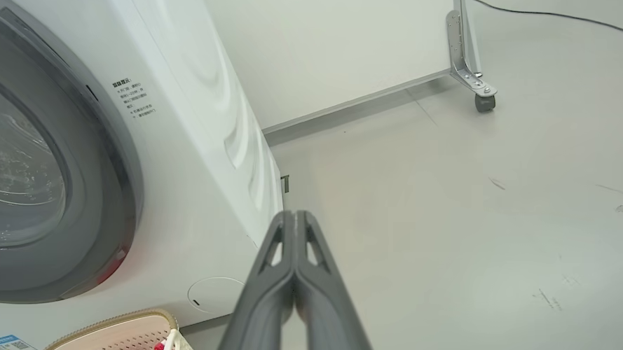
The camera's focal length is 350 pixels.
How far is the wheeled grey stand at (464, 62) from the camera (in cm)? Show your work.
Physical size ≈ 23.2 cm
Opposite edges: (447, 25), (487, 111)
Size in pixels = √((487 − 447)² + (111 − 25)²) = 95 px
Distance from the camera = focal length × physical size / size in pixels = 350 × 23.2 / 95 = 85.5 cm
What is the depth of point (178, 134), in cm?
37.5
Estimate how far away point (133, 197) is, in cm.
37.9
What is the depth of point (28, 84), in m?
0.313
